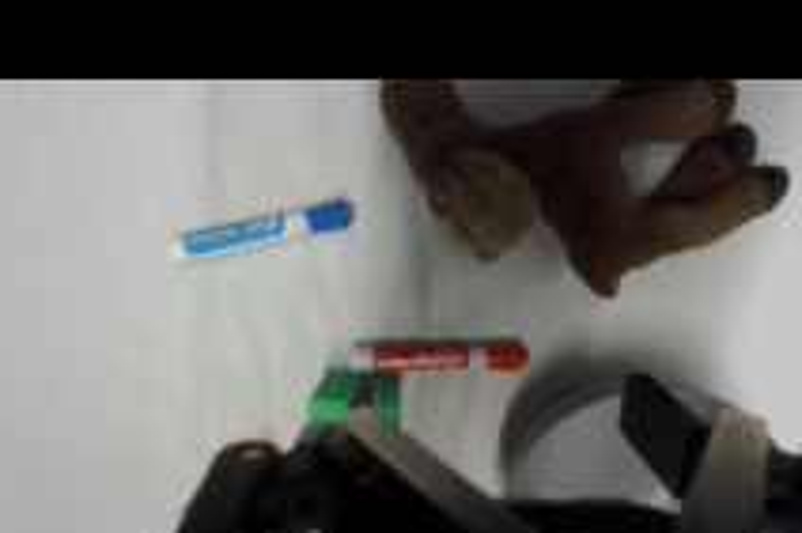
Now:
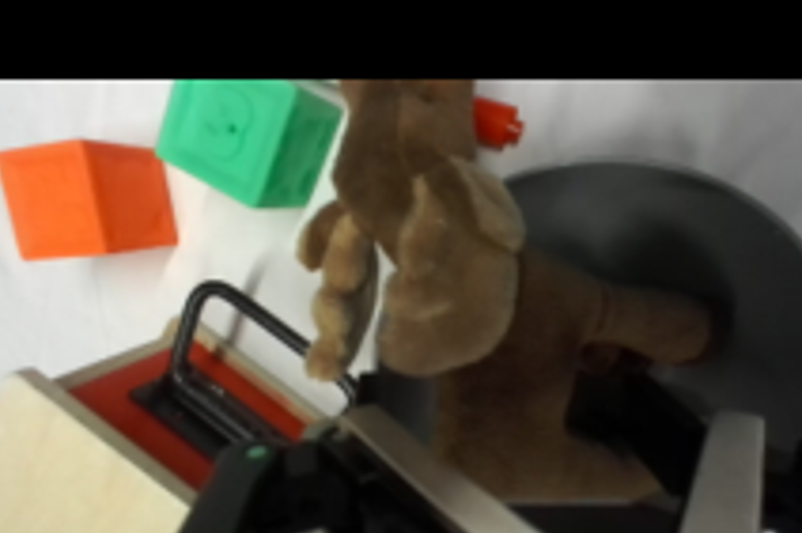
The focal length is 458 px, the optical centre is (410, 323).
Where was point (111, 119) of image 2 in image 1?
[225, 435]
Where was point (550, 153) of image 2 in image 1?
[545, 356]
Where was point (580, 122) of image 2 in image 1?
[557, 334]
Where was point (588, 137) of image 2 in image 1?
[565, 341]
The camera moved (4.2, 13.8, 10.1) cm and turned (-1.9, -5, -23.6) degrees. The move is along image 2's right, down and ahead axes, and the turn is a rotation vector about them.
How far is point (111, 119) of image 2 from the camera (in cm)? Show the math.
Match in image 1: (225, 435)
Lens distortion: small
Corrected for the turn = (225, 435) rotated by (1.9, 5, 23.6) degrees = (245, 344)
Disparity in y = 344 − 119 = 225 px
Pixels from centre = 344 − 323 = 21 px
Depth = (focal length × move down − pixels from centre × move ahead) ÷ disparity = (458 × 13.8 − 21 × 10.1) ÷ 225 = (6320.4 − 212.1) ÷ 225 = 6108.3 ÷ 225 = 27.1 cm
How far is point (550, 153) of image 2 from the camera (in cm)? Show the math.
Match in image 1: (545, 356)
Lens distortion: small
Corrected for the turn = (545, 356) rotated by (1.9, 5, 23.6) degrees = (566, 403)
Disparity in y = 403 − 153 = 250 px
Pixels from centre = 403 − 323 = 80 px
Depth = (focal length × move down − pixels from centre × move ahead) ÷ disparity = (458 × 13.8 − 80 × 10.1) ÷ 250 = (6320.4 − 808) ÷ 250 = 5512.4 ÷ 250 = 22.0 cm
